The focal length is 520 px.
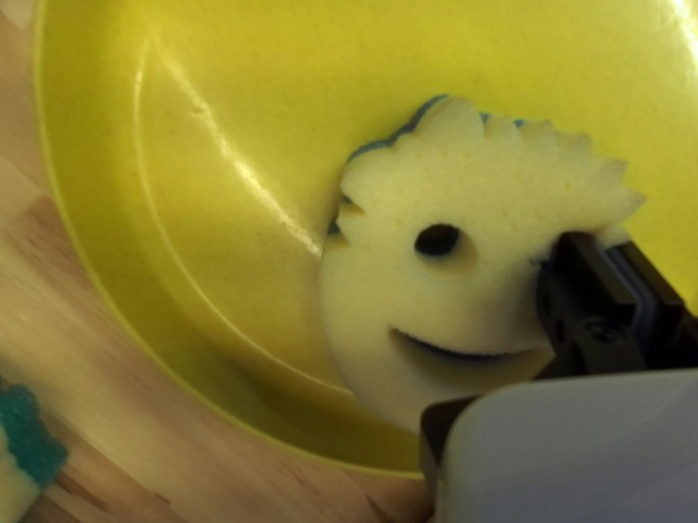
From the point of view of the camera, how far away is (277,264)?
0.187 metres

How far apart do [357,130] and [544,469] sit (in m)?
0.130

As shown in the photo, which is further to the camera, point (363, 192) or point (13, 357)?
point (13, 357)

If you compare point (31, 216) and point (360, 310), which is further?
point (31, 216)

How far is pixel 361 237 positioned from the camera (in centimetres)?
15.0

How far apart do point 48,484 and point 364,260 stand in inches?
6.35

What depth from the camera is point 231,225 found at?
0.183 m

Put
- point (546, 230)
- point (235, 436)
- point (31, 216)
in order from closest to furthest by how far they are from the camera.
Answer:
point (546, 230) → point (31, 216) → point (235, 436)

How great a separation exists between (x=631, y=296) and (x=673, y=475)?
61 mm

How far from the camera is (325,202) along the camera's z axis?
180 mm

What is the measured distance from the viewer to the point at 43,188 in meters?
0.184

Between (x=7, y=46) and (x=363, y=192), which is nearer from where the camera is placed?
(x=363, y=192)

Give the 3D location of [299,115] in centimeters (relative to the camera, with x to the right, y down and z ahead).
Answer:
(-1.6, -4.7, 17.0)

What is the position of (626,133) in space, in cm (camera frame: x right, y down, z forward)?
(9.3, -4.3, 16.7)

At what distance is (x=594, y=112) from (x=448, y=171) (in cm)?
6.5

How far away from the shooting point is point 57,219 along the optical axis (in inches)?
7.37

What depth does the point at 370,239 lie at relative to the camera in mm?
150

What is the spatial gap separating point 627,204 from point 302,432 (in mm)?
136

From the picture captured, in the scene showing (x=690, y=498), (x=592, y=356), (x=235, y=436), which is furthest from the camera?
(x=235, y=436)

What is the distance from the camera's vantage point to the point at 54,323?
0.201m

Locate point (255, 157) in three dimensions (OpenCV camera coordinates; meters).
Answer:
(-0.031, -0.035, 0.175)

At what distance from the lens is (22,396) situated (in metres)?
0.206

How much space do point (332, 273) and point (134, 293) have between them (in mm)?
72
